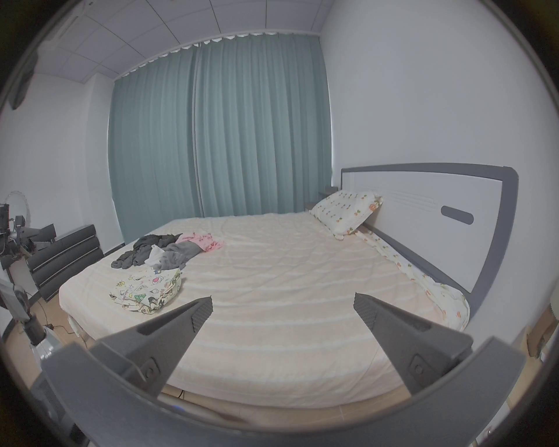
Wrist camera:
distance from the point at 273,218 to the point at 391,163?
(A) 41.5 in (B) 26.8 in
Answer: (A) 41.5 in
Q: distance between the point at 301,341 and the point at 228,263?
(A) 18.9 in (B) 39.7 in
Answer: (A) 18.9 in
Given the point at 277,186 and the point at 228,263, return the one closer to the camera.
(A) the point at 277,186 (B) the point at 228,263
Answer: (B) the point at 228,263
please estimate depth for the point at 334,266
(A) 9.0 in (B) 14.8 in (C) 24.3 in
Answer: (C) 24.3 in
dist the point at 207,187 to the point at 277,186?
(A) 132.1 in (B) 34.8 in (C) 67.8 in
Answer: (B) 34.8 in
